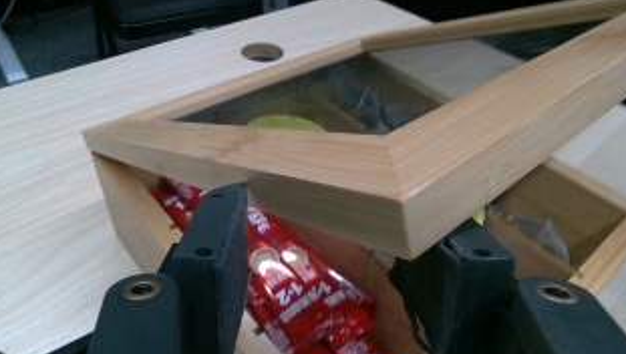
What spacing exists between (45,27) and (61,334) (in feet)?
6.78

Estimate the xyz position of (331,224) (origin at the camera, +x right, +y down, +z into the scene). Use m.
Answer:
(0.004, 0.010, 0.090)

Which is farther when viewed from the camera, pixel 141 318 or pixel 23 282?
pixel 23 282

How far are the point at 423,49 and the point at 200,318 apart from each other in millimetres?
274

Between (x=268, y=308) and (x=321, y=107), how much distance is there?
0.15m

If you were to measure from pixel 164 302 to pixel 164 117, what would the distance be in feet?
0.72

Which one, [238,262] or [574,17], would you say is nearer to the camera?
[238,262]

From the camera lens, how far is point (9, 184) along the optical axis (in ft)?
1.04

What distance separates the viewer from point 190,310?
7.1cm

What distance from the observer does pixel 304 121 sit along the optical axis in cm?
29.8

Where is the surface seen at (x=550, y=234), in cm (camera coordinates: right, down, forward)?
(14.0, 3.4, 26.4)

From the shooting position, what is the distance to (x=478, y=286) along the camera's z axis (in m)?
0.07

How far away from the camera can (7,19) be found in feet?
6.09

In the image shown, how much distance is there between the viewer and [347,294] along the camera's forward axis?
223mm

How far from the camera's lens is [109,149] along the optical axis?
22.3 centimetres

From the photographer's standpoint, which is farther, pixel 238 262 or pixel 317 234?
pixel 317 234

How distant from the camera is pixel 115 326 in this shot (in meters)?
0.06

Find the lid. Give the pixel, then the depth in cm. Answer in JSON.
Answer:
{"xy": [484, 109], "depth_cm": 10.3}
